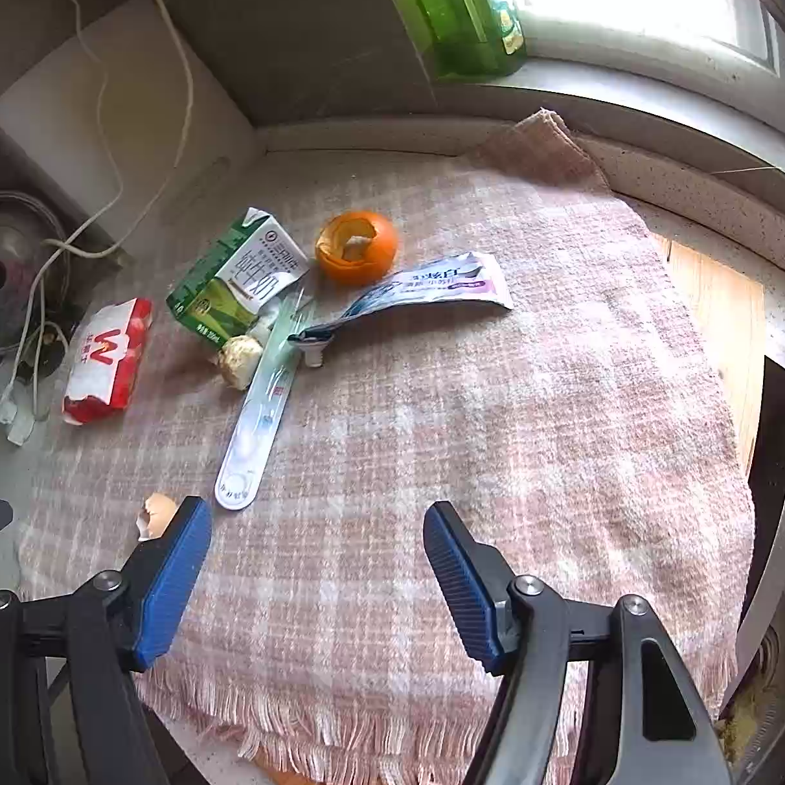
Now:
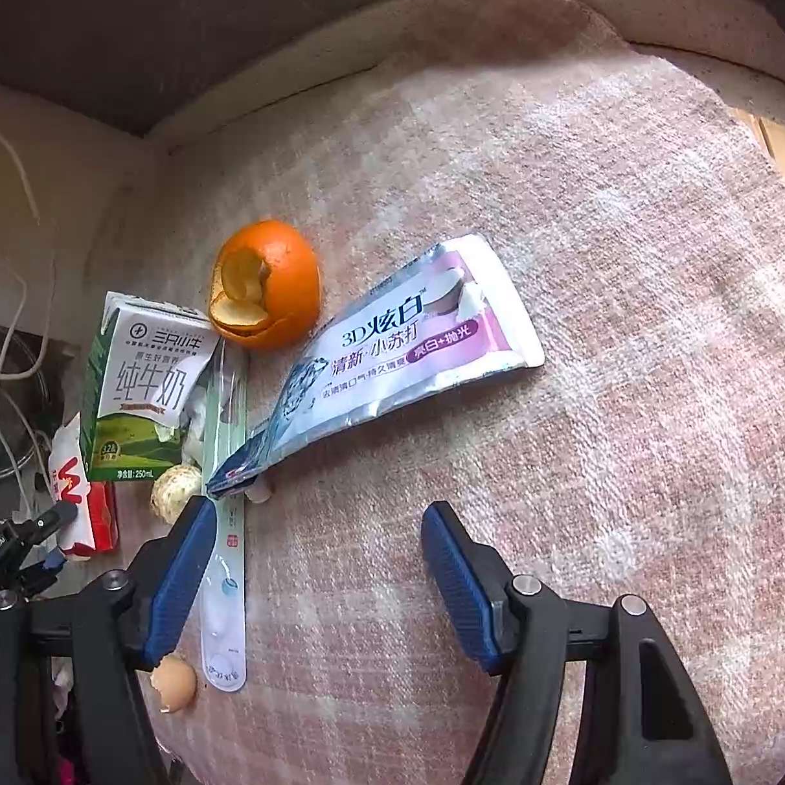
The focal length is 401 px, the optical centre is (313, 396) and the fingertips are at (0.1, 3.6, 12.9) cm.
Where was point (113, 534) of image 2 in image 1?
[128, 399]
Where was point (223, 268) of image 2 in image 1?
[336, 227]
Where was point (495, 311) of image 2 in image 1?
[493, 282]
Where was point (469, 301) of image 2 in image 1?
[482, 275]
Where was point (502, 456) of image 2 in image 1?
[485, 344]
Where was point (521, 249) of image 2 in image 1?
[512, 265]
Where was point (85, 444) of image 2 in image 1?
[184, 295]
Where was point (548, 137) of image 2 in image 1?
[542, 222]
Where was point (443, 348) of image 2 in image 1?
[467, 287]
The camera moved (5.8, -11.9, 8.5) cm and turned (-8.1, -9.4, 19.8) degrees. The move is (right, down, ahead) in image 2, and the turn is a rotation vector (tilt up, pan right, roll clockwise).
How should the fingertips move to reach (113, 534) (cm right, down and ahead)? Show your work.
Match in image 1: (128, 399)
Lens distortion: too large to triangulate
Depth ≈ 30.7 cm
Right of the camera ≈ -17.6 cm
Down from the camera ≈ 12.2 cm
Offset = (right, down, depth) − fingertips = (-17.6, 12.2, 30.7) − (0.1, 3.6, 12.9) = (-17.7, 8.6, 17.8) cm
If I closed now, would that point be between the fingertips? no
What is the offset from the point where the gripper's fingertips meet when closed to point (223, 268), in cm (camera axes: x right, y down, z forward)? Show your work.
Match in image 1: (336, 227)
Lens distortion: too large to triangulate
Depth ≈ 19.2 cm
Right of the camera ≈ -4.5 cm
Down from the camera ≈ -6.5 cm
Offset = (right, down, depth) − fingertips = (-4.5, -6.5, 19.2) − (0.1, 3.6, 12.9) = (-4.6, -10.1, 6.3) cm
If I closed now, would that point be between the fingertips? no
